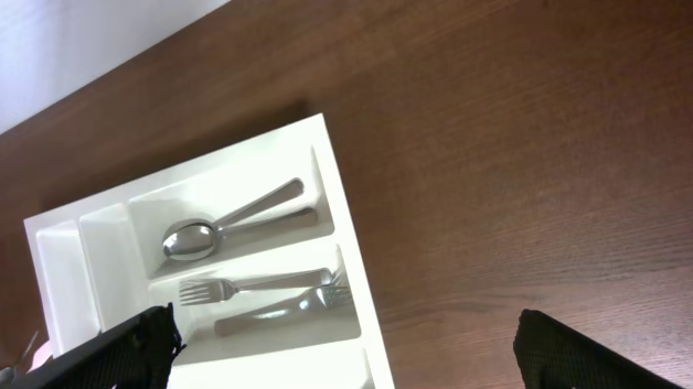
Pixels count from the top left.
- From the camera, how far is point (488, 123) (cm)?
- 35.1cm
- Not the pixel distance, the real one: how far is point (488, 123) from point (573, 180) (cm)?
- 9.3cm
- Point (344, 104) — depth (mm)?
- 392mm
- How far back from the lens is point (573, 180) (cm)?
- 33.1cm
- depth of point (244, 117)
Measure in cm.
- 42.8cm
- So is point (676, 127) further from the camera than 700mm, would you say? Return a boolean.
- false
